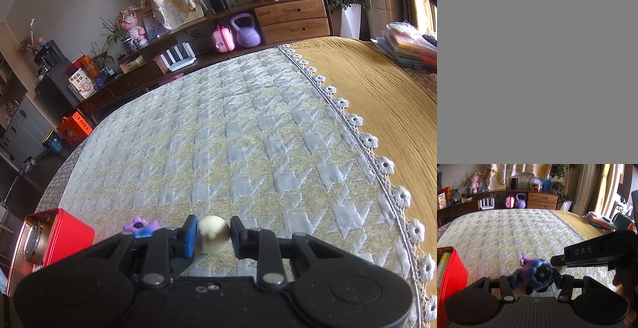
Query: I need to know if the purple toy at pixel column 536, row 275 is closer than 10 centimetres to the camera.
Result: No.
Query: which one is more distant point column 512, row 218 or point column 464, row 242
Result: point column 512, row 218
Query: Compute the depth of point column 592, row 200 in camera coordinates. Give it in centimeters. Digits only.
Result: 133.6
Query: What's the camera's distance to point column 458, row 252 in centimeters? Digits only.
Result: 17.8
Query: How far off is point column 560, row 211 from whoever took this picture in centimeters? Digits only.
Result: 51.8
